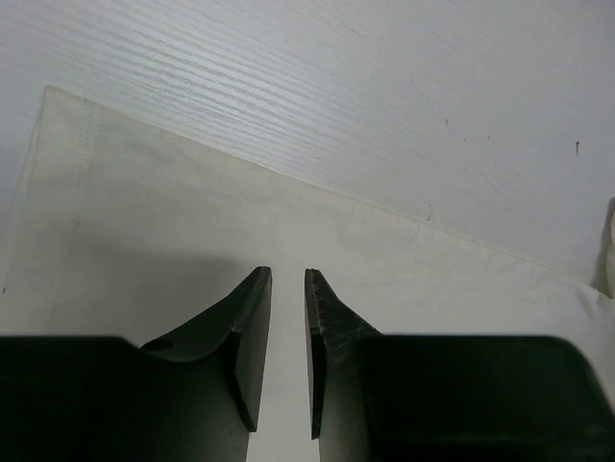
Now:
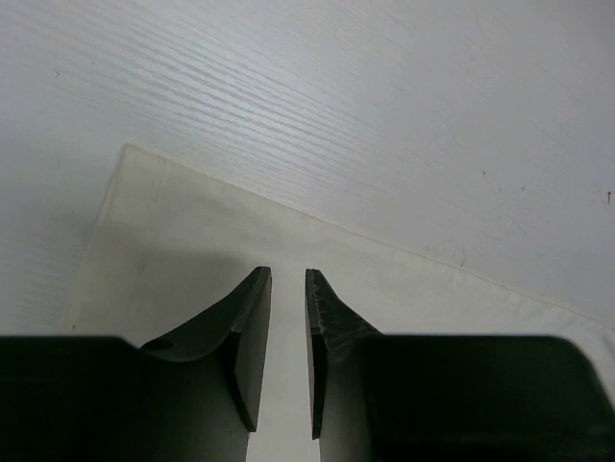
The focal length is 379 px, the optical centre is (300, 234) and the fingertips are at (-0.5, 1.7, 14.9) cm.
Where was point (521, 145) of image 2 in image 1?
[485, 93]
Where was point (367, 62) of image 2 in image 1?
out of view
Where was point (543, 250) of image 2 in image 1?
[512, 203]
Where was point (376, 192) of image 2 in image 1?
[332, 142]
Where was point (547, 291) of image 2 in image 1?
[517, 245]
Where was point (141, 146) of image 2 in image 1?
[64, 88]
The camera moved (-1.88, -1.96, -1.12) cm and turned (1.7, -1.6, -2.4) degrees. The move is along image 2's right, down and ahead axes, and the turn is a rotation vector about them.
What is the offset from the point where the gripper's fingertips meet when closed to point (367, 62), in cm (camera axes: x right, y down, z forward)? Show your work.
Same point in image 1: out of view, so can't triangulate
Estimated depth ~ 19.9 cm
Right of the camera = (x - centre x) * depth / focal length = (367 - 300) * 19.9 / 379 = 3.5 cm
Down from the camera = (y - centre y) * depth / focal length = (62 - 234) * 19.9 / 379 = -9.0 cm
From the fingertips = (right, down, depth) - fingertips = (3.5, -9.0, 19.9) - (-0.5, 1.7, 14.9) = (4.0, -10.7, 5.0) cm
Would the fingertips close on that exact spot? no
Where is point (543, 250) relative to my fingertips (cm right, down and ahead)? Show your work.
Same point in image 1: (512, 203)
Lens distortion: small
Corrected for the turn = (512, 203) rotated by (-1.7, 1.6, 2.4) degrees = (527, 223)
Parallax in y = 223 - 250 = -27 px
Pixels from centre = 223 - 234 = -11 px
Depth = (focal length * move down - pixels from centre * move ahead) / parallax = (379 * (-1.96) - (-11) * (-1.12)) / (-27) = (-742.84 - 12.32) / (-27) = -755.16 / (-27) = 28.0 cm
Right of the camera ~ 18.2 cm
Down from the camera ~ 1.2 cm
From the fingertips = (right, down, depth) - fingertips = (18.2, 1.2, 28.0) - (-0.5, 1.7, 14.9) = (18.7, -0.5, 13.1) cm
Would the fingertips close on that exact spot? no
